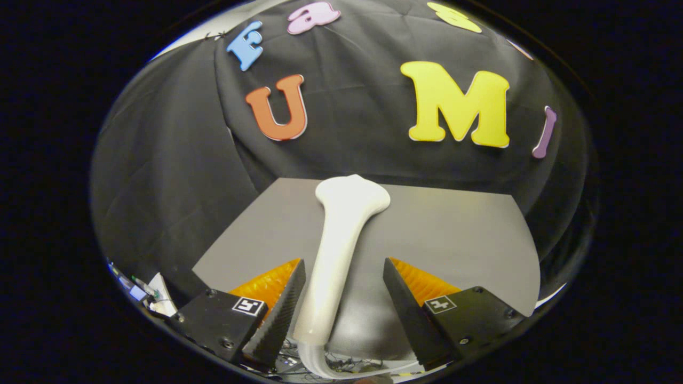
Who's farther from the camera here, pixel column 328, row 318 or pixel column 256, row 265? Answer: Pixel column 256, row 265.
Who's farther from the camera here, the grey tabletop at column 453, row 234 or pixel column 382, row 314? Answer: The grey tabletop at column 453, row 234.
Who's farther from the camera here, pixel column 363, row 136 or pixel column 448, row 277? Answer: Pixel column 363, row 136.
